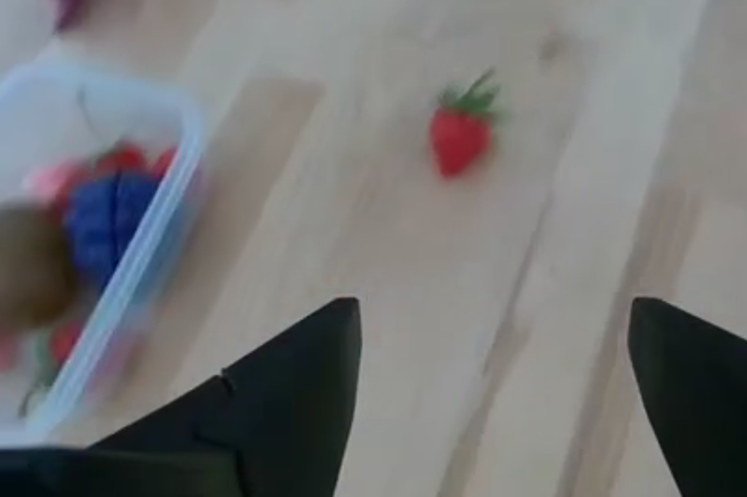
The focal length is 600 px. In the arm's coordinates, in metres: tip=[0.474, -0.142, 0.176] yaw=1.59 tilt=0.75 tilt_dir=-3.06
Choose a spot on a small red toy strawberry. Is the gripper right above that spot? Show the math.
Small red toy strawberry: pixel (463, 119)
Where the gripper would land: (492, 419)
Offset right in the picture ~ -0.011 m
Offset up in the picture ~ 0.151 m
Picture right, in the arm's axes = (cos(yaw), sin(yaw)) = (cos(1.59), sin(1.59)) = (-0.019, 1.000)
Picture up, in the arm's axes = (-sin(yaw), cos(yaw)) = (-1.000, -0.019)
Move = offset right * picture right + offset up * picture up = -0.011 * (-0.019, 1.000) + 0.151 * (-1.000, -0.019) = (-0.151, -0.014) m
Target = tip + move = (0.474, -0.142) + (-0.151, -0.014) = (0.323, -0.156) m
Length of the move = sqrt((-0.151)**2 + (-0.014)**2) = 0.152 m
Lined up (within 0.02 m)? 0.152 >= 0.02, so no
